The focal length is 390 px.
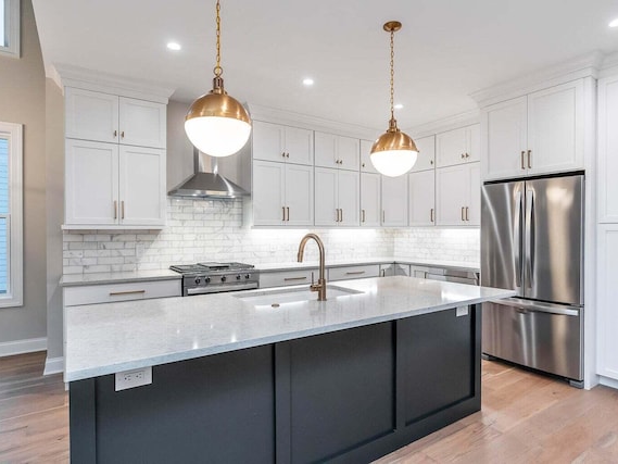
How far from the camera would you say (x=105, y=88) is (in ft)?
11.7

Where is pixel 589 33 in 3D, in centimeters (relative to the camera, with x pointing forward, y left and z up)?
(265, -193, 137)

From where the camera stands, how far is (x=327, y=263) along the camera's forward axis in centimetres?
481

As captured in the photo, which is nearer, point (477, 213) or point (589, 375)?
point (589, 375)

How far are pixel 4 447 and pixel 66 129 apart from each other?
238 centimetres

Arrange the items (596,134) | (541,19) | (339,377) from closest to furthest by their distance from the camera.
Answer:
(339,377) < (541,19) < (596,134)

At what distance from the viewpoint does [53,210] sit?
3767 mm

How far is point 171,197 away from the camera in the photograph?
4171 mm

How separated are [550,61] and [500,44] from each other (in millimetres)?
611

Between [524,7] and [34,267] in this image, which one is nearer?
[524,7]

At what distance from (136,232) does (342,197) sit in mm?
2419

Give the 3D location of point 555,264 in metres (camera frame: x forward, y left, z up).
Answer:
(3.24, -2.08, -0.27)

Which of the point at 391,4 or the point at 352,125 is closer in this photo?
the point at 391,4

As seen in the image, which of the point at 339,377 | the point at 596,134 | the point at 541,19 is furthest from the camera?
the point at 596,134

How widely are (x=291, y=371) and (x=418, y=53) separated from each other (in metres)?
2.48

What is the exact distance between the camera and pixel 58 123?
3.78 meters

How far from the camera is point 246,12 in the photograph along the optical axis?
2466 mm

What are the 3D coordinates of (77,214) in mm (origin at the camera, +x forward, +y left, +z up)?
(3475, 1991, 149)

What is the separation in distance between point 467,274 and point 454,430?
6.59 feet

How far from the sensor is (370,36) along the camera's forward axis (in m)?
2.74

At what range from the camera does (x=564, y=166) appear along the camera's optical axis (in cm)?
320

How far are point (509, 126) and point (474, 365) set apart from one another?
222cm

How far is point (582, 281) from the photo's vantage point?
3104mm
